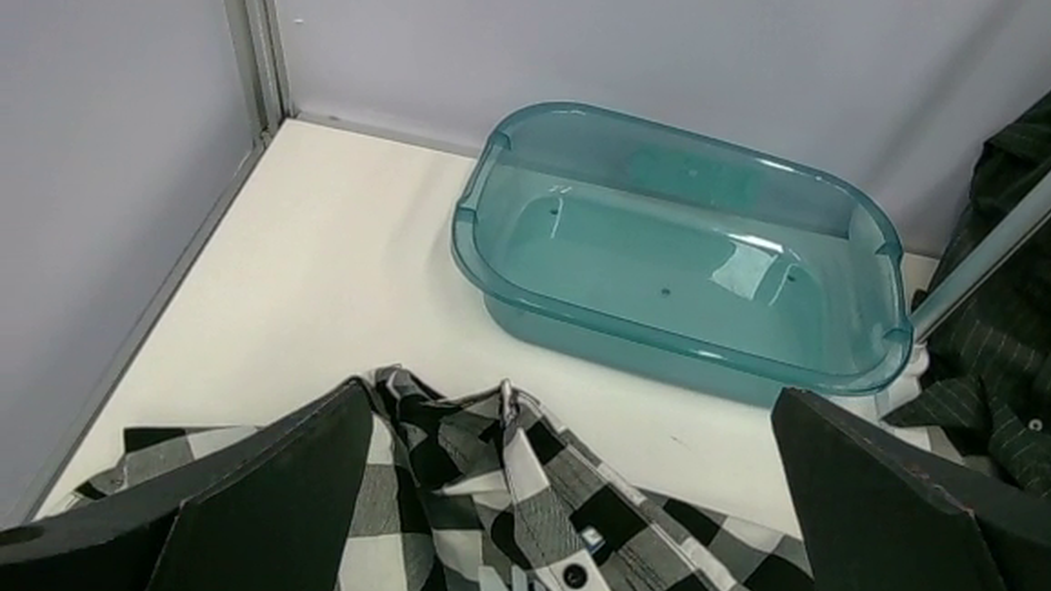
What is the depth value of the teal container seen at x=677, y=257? 673 mm
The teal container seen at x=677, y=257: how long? 367 mm
